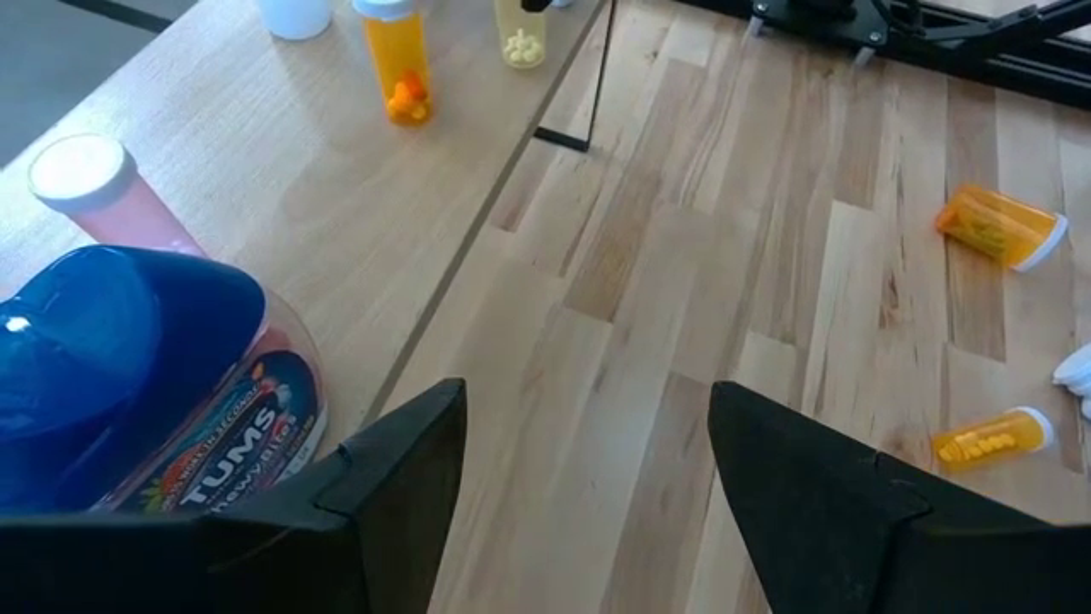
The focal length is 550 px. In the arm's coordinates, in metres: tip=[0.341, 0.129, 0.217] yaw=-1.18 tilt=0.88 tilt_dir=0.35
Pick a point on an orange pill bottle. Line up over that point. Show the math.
Orange pill bottle: pixel (1013, 231)
Where the gripper would land: (552, 554)
Gap right in the image ~ 0.335 m
Gap up in the image ~ 0.211 m
Image right, in the arm's axes = (cos(yaw), sin(yaw)) = (cos(-1.18), sin(-1.18)) = (0.381, -0.925)
Image up, in the arm's axes = (-sin(yaw), cos(yaw)) = (0.925, 0.381)
Move = gap right * image right + gap up * image up = 0.335 * (0.381, -0.925) + 0.211 * (0.925, 0.381) = (0.323, -0.229) m
New position = tip + move = (0.341, 0.129) + (0.323, -0.229) = (0.664, -0.100) m
Length of the move = sqrt(0.323**2 + (-0.229)**2) = 0.396 m
Lined up already (within 0.02 m)? 0.396 >= 0.02, so no
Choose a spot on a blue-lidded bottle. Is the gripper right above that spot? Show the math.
Blue-lidded bottle: pixel (164, 403)
Where the gripper would land: (552, 554)
Gap right in the image ~ -0.088 m
Gap up in the image ~ 0.002 m
Image right, in the arm's axes = (cos(yaw), sin(yaw)) = (cos(-1.18), sin(-1.18)) = (0.381, -0.925)
Image up, in the arm's axes = (-sin(yaw), cos(yaw)) = (0.925, 0.381)
Move = gap right * image right + gap up * image up = -0.088 * (0.381, -0.925) + 0.002 * (0.925, 0.381) = (-0.032, 0.082) m
New position = tip + move = (0.341, 0.129) + (-0.032, 0.082) = (0.309, 0.211) m
Length of the move = sqrt((-0.032)**2 + 0.082**2) = 0.088 m
Lined up (within 0.02 m)? 0.088 >= 0.02, so no
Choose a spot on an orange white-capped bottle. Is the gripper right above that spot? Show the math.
Orange white-capped bottle: pixel (1010, 435)
Where the gripper would land: (552, 554)
Gap right in the image ~ 0.279 m
Gap up in the image ~ 0.063 m
Image right, in the arm's axes = (cos(yaw), sin(yaw)) = (cos(-1.18), sin(-1.18)) = (0.381, -0.925)
Image up, in the arm's axes = (-sin(yaw), cos(yaw)) = (0.925, 0.381)
Move = gap right * image right + gap up * image up = 0.279 * (0.381, -0.925) + 0.063 * (0.925, 0.381) = (0.165, -0.234) m
New position = tip + move = (0.341, 0.129) + (0.165, -0.234) = (0.506, -0.105) m
Length of the move = sqrt(0.165**2 + (-0.234)**2) = 0.286 m
Lined up (within 0.02 m)? 0.286 >= 0.02, so no
